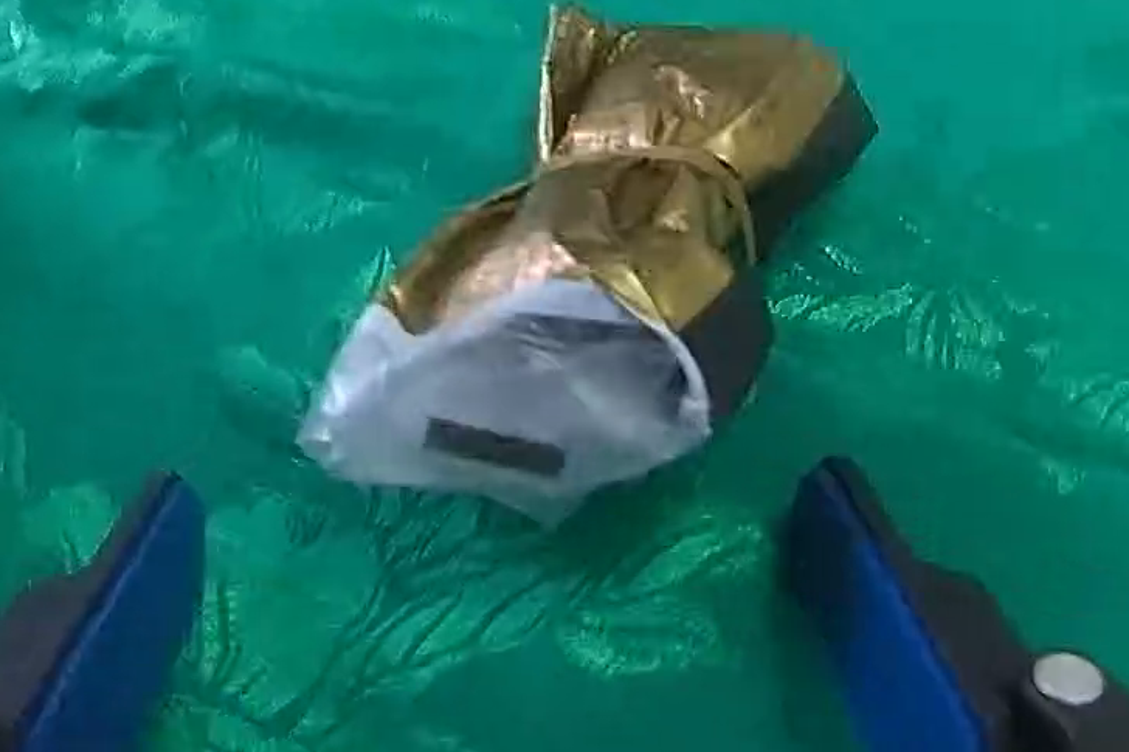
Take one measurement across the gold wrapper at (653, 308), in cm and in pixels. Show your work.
Actual size ~ 4.0 cm
Endpoints: (482, 199), (757, 374)
Size in the image = sqrt((757 - 482)**2 + (374 - 199)**2) = 326 px
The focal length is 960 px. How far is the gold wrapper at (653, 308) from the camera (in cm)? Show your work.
Depth = focal length * actual size / size in the image = 960 * 4.0 / 326 = 11.8 cm
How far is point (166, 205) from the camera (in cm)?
15.7
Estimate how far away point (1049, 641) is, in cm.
9.9
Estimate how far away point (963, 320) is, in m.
0.131
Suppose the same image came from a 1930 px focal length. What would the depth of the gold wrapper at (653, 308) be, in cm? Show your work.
Depth = focal length * actual size / size in the image = 1930 * 4.0 / 326 = 23.7 cm
